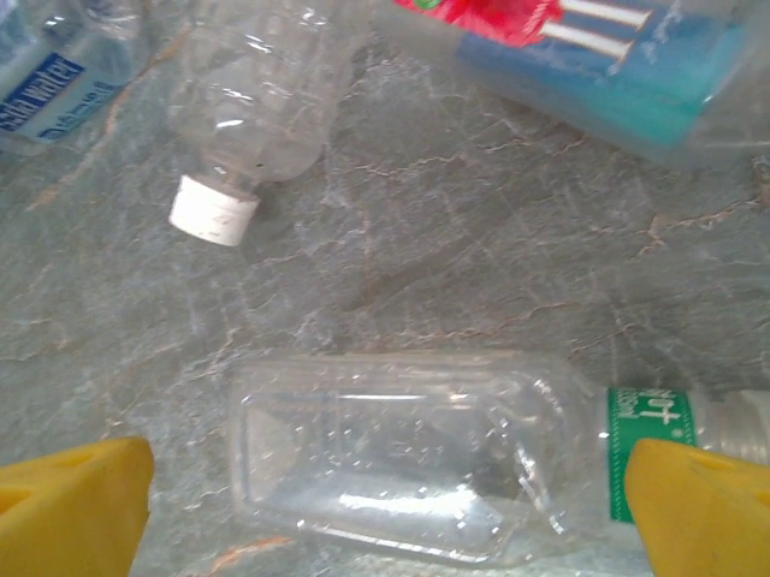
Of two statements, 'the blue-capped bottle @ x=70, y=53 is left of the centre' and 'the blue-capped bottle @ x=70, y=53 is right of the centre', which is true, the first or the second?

The first.

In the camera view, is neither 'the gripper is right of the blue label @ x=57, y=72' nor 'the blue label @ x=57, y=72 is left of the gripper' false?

Yes.

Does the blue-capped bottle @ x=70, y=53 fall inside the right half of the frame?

No.

